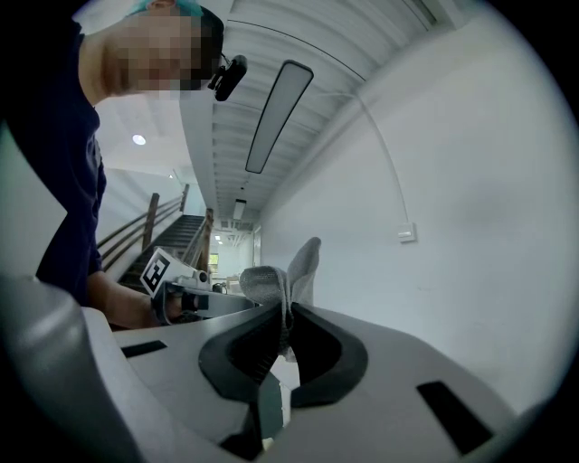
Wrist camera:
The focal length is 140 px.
The z-distance from the camera to point [327, 124] is 1.11 m.
From the lens, point [169, 161] is about 3.23 m away.
Point [305, 131] lies at roughly 1.25 m from the camera.
